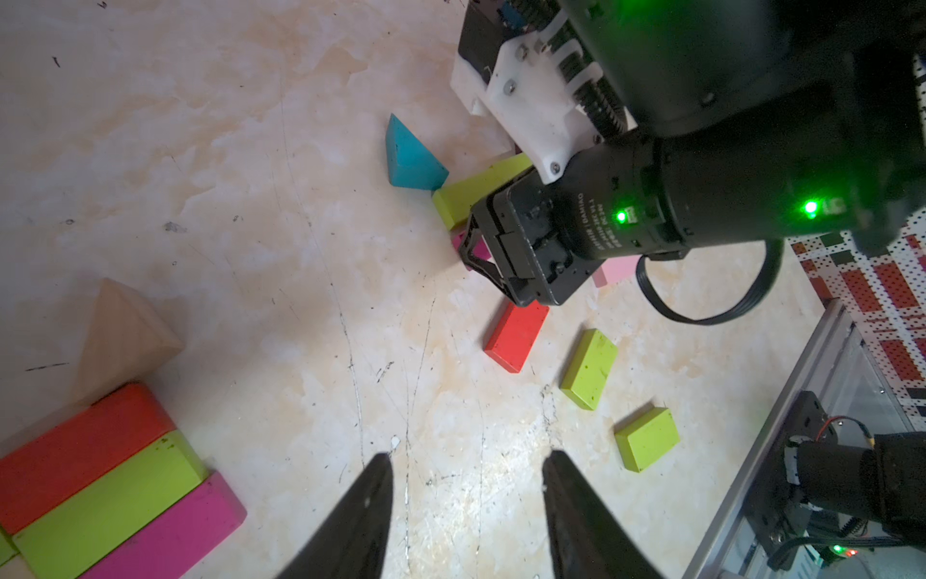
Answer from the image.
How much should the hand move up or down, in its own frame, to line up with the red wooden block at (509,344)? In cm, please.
down: 6.4
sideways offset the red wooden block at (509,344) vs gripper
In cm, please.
right: 3.2
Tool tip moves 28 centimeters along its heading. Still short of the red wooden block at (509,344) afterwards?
no
